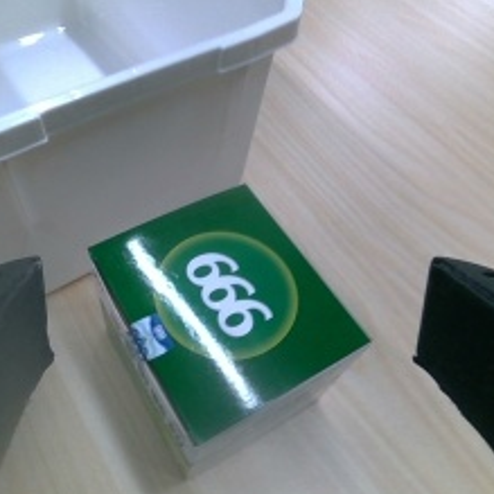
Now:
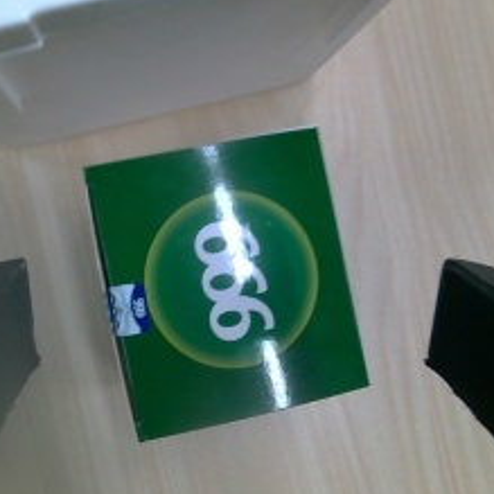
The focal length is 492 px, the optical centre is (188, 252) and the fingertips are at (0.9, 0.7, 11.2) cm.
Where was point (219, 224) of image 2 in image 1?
[202, 256]
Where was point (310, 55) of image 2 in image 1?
[226, 161]
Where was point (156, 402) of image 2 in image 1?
[198, 404]
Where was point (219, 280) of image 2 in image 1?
[216, 294]
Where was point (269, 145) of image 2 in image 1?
[218, 199]
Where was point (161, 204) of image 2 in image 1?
[152, 254]
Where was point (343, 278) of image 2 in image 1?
[313, 272]
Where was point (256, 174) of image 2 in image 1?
[216, 219]
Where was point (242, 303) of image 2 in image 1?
[240, 305]
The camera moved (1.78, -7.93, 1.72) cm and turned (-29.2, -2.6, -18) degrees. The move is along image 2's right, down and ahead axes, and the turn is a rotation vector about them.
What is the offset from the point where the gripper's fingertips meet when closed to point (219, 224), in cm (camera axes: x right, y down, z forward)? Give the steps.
Same point in image 1: (202, 256)
Lens distortion: small
With the camera's turn undone = (202, 256) rotated by (29.2, 2.6, 18) degrees = (269, -4)
Disparity in y = -4 − 224 = -228 px
Pixels from centre = -4 − 252 = -256 px
Depth = (focal length × move down − pixels from centre × move ahead) ÷ disparity = (492 × (-7.93) − (-256) × 1.72) ÷ (-228) = (-3901.56 − (-440.32)) ÷ (-228) = -3461.24 ÷ (-228) = 15.2 cm
Right of the camera = (x − centre x) × depth ÷ focal length = (219 − 188) × 15.2 ÷ 492 = 1.0 cm
Down from the camera = (y − centre y) × depth ÷ focal length = (224 − 252) × 15.2 ÷ 492 = -0.9 cm
Offset = (right, down, depth) − fingertips = (1.0, -0.9, 15.2) − (0.9, 0.7, 11.2) = (0.1, -1.6, 4.0) cm
Between the fingers? no
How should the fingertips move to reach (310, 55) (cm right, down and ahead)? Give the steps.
Same point in image 1: (226, 161)
Lens distortion: small
With the camera's turn undone = (226, 161) rotated by (29.2, 2.6, 18) degrees = (342, -125)
Disparity in y = -125 − 55 = -180 px
Pixels from centre = -125 − 252 = -377 px
Depth = (focal length × move down − pixels from centre × move ahead) ÷ disparity = (492 × (-7.93) − (-377) × 1.72) ÷ (-180) = (-3901.56 − (-648.44)) ÷ (-180) = -3253.12 ÷ (-180) = 18.1 cm
Right of the camera = (x − centre x) × depth ÷ focal length = (310 − 188) × 18.1 ÷ 492 = 4.5 cm
Down from the camera = (y − centre y) × depth ÷ focal length = (55 − 252) × 18.1 ÷ 492 = -7.2 cm
Offset = (right, down, depth) − fingertips = (4.5, -7.2, 18.1) − (0.9, 0.7, 11.2) = (3.6, -7.9, 6.9) cm
Between the fingers? no
